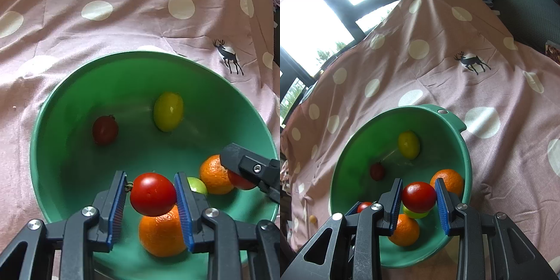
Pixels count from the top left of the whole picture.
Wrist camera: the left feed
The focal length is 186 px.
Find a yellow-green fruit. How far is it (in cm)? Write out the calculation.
Pixel: (168, 111)
Edges: (168, 91), (168, 132)
Size in the image = 132 − 91 = 41 px
True size ≈ 4.7 cm
Depth = focal length × true size / size in the image = 186 × 4.7 / 41 = 21.3 cm
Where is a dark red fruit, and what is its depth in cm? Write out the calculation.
Pixel: (105, 129)
Edges: (103, 116), (107, 145)
Size in the image = √((107 − 103)² + (145 − 116)²) = 29 px
True size ≈ 3.0 cm
Depth = focal length × true size / size in the image = 186 × 3.0 / 29 = 19.2 cm
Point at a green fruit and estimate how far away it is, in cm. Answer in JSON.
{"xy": [197, 185], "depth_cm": 14.9}
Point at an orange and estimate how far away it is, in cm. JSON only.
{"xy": [162, 232], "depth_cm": 12.2}
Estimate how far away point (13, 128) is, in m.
0.165
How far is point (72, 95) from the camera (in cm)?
14.5
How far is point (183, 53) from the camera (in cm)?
35.3
